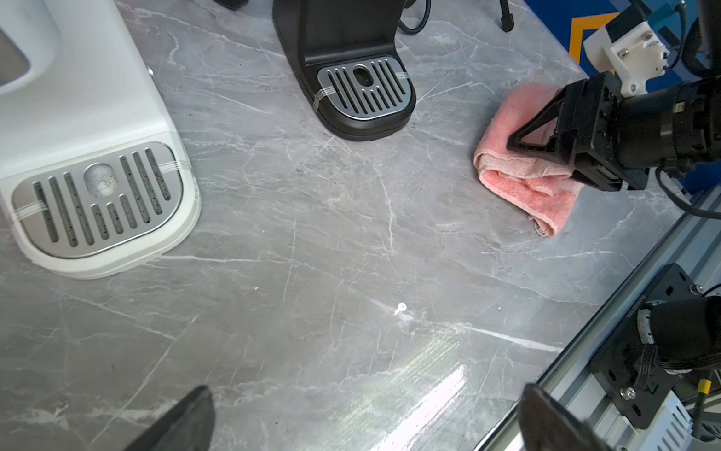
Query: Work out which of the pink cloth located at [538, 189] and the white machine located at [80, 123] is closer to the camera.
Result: The white machine
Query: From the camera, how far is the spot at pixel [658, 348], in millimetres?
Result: 309 mm
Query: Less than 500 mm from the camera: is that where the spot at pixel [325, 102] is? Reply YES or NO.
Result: YES
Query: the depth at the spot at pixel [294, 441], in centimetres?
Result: 23 cm
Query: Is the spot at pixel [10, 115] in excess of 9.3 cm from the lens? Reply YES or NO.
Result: YES
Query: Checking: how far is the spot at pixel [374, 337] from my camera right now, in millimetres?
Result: 267 mm
